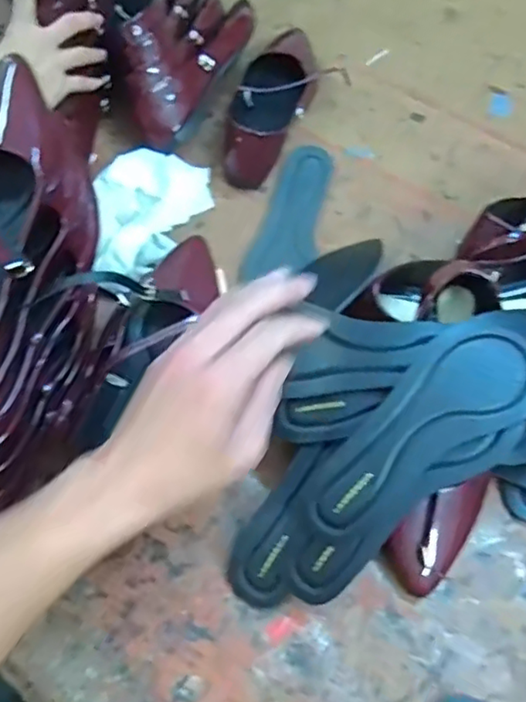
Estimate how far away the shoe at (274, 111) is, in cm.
71.0
